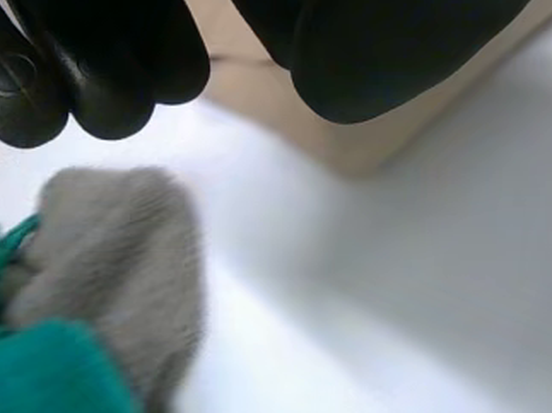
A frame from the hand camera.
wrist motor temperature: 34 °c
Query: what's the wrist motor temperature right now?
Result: the wrist motor is at 34 °c.
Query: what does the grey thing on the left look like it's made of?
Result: soft, fuzzy fabric
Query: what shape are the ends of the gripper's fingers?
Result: rounded
Query: i need the depth for the spot near (117, 260)
Answer in cm.
Result: 27.0 centimeters
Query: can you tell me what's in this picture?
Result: black gripper fingers reach in from the top over a white surface, with a fuzzy grey item and something teal at the lower left and a tan flat thing near the top.
